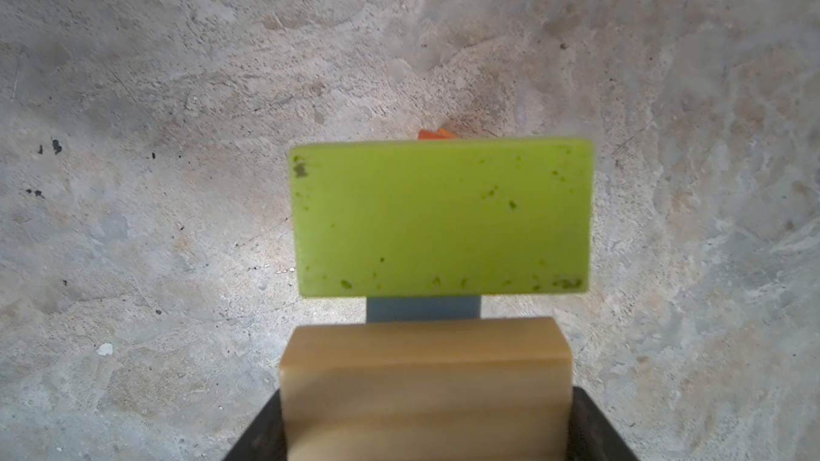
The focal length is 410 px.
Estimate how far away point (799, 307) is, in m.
0.206
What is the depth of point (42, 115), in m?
0.203
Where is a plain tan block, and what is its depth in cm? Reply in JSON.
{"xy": [427, 401], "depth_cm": 8.2}
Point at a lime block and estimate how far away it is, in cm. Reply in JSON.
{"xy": [440, 218], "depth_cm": 8.1}
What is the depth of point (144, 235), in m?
0.211
